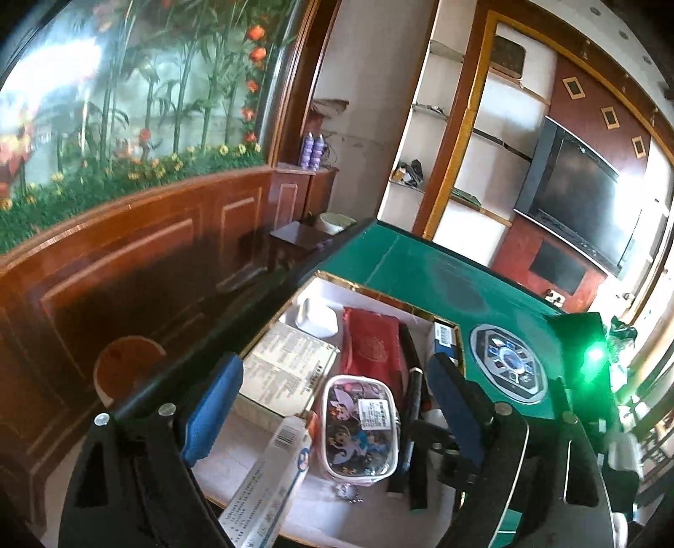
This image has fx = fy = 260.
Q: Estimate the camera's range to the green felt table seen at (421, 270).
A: Along the camera's viewing axis, the green felt table seen at (421, 270) is 0.581 m out.
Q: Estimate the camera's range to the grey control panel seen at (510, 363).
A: Along the camera's viewing axis, the grey control panel seen at (510, 363) is 0.365 m out.
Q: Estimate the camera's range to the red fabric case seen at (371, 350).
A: Along the camera's viewing axis, the red fabric case seen at (371, 350) is 0.297 m out.
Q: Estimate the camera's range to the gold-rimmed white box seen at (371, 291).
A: Along the camera's viewing axis, the gold-rimmed white box seen at (371, 291) is 0.378 m out.
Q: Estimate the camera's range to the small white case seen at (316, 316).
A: Along the camera's viewing axis, the small white case seen at (316, 316) is 0.305 m out.
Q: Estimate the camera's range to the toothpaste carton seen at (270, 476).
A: Along the camera's viewing axis, the toothpaste carton seen at (270, 476) is 0.128 m out.
